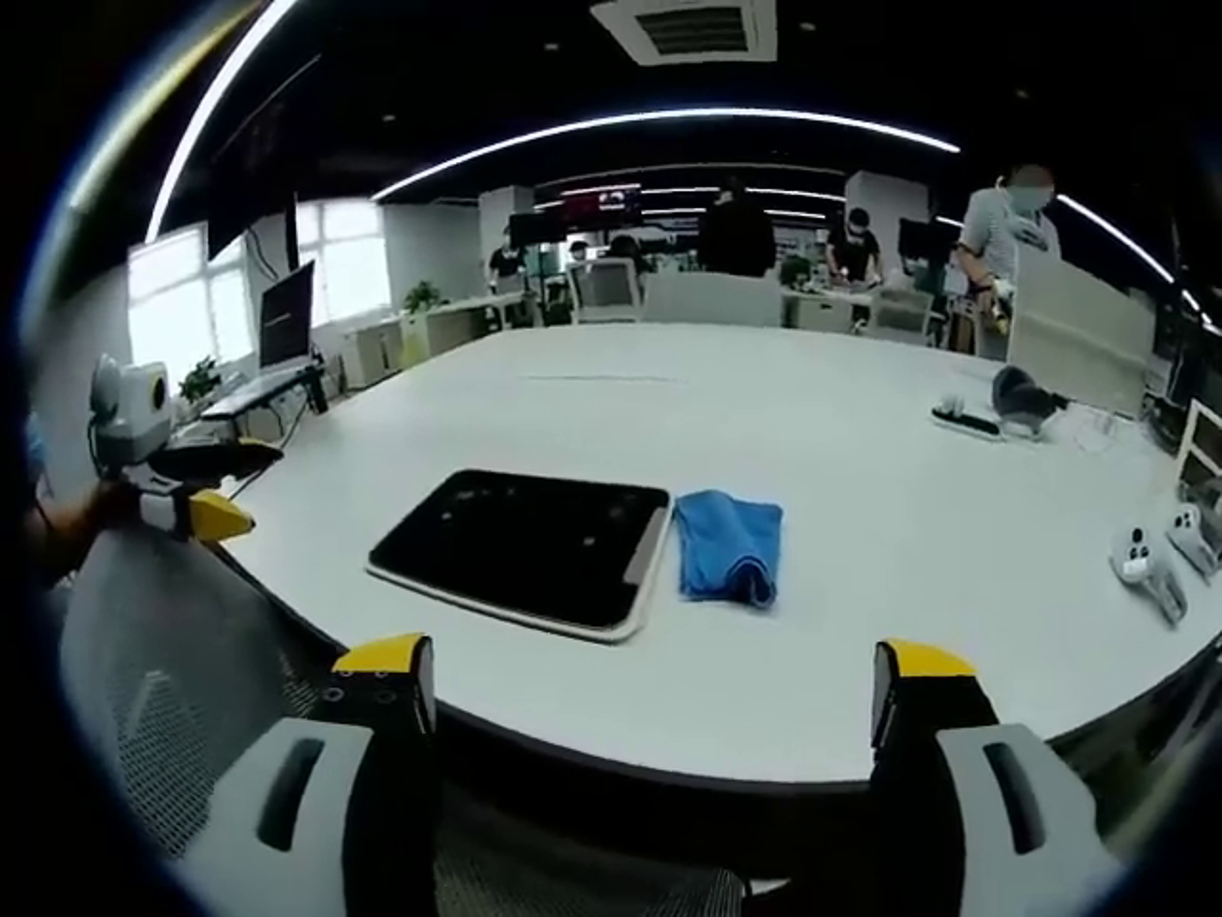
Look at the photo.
Looking at the blue cleaning cloth, how wide is it? Report lengths in centimeters. Number only.
Answer:
6.6
Tell me the distance from the camera to the blue cleaning cloth. Report lengths in centimeters. Number only.
Answer:
25.0
